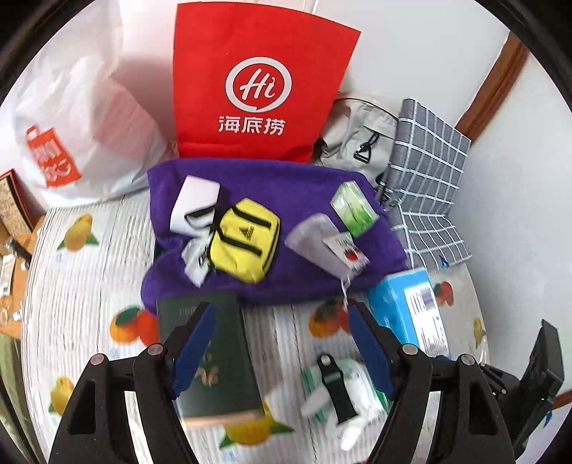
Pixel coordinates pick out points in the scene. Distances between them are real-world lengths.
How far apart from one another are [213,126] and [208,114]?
2.3 cm

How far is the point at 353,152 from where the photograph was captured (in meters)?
0.355

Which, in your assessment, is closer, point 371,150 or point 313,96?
point 313,96

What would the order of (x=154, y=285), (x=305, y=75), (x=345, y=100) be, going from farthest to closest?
(x=345, y=100) > (x=305, y=75) > (x=154, y=285)

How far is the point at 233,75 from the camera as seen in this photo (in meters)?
0.204

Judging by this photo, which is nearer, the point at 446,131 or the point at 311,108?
the point at 311,108

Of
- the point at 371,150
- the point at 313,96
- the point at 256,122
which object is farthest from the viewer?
the point at 371,150

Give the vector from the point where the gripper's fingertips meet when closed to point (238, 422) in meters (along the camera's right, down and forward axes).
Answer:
(-0.036, 0.110, 0.007)

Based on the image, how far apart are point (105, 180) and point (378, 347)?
0.338m

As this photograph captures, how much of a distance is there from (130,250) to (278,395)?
0.257 m

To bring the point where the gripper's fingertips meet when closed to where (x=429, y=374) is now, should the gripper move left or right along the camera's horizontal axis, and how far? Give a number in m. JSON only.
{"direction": "right", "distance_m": 0.051}

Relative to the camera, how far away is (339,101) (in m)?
0.309

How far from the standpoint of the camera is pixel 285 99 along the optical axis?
0.249m

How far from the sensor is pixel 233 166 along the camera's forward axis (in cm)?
31.1

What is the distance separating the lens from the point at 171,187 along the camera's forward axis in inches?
10.48

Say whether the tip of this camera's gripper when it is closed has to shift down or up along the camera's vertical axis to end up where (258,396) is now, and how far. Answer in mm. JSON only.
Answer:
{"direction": "down", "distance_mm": 90}

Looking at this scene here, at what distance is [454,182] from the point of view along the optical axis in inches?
15.03

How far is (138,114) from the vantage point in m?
0.204

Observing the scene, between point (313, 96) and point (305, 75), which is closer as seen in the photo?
point (305, 75)

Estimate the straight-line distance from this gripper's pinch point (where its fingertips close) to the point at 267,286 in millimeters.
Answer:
107

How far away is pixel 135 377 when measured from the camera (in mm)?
52

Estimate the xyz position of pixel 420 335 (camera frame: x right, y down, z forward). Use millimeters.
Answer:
(172, 109, 218)

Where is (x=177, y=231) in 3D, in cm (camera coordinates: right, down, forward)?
(-12.1, -1.9, 23.3)

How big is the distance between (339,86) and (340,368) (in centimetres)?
37.0

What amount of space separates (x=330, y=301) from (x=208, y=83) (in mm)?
326

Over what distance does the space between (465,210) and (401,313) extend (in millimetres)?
538

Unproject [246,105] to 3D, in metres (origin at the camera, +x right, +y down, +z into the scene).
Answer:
(-0.048, -0.192, 0.249)
